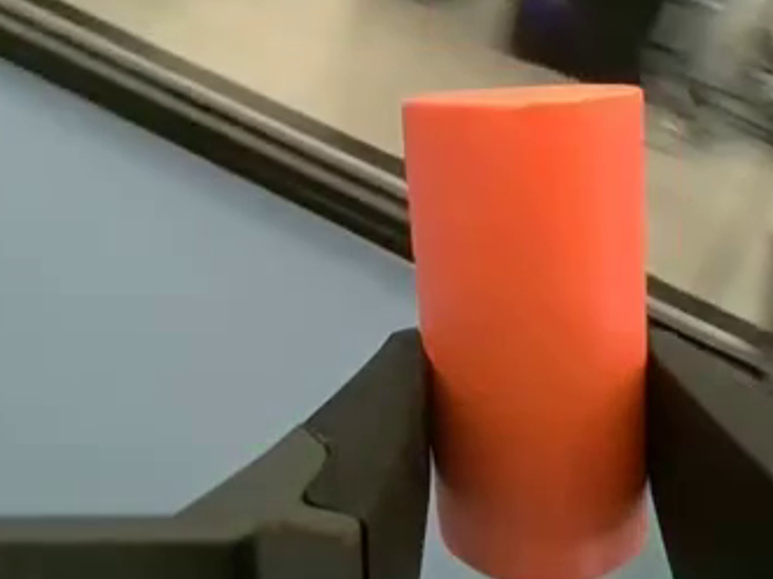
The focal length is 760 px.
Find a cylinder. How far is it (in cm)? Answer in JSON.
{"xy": [524, 155], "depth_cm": 8.3}
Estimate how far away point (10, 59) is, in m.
0.362
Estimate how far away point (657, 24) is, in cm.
221.0
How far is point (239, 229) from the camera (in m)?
0.317
